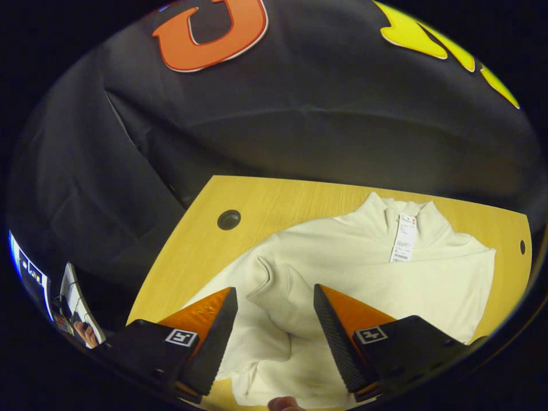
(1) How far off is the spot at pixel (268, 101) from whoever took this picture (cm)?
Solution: It's about 30.9 centimeters away.
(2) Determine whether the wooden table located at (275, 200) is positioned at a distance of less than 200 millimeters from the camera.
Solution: No
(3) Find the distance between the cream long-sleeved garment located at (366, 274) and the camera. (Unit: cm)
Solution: Estimated at 24.2 centimeters.
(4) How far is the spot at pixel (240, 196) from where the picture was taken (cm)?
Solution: Its depth is about 44.9 centimeters.
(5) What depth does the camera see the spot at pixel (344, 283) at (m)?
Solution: The depth is 0.240 meters.
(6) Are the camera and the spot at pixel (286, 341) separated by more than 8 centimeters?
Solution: Yes
